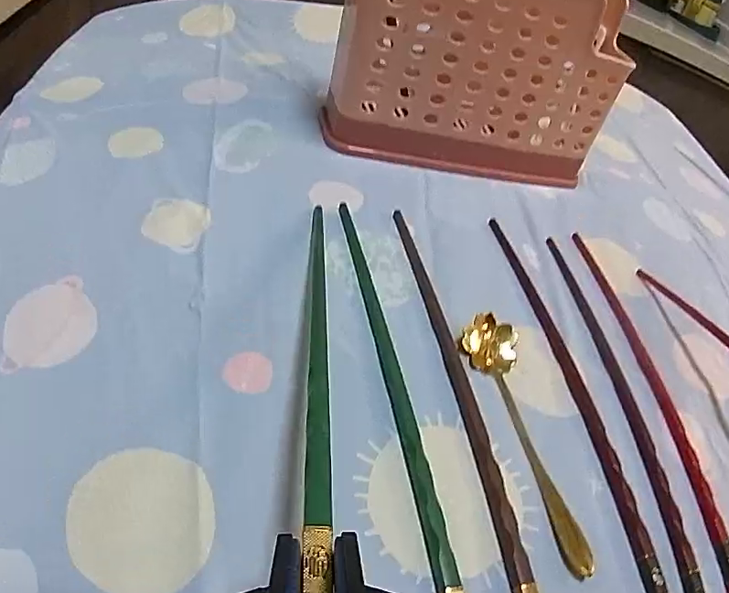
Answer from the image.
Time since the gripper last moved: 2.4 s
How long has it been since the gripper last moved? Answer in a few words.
2.4 s
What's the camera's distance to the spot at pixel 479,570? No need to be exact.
Roughly 17 cm.
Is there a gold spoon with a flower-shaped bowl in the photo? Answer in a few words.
yes, there is
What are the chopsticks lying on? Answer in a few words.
a light blue tablecloth
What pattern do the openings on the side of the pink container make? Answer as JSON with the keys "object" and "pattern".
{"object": "pink container", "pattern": "rows of small round holes"}
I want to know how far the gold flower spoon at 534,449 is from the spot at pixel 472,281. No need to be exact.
About 9 cm, straight-line.
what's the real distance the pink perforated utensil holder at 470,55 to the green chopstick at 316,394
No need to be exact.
22 cm
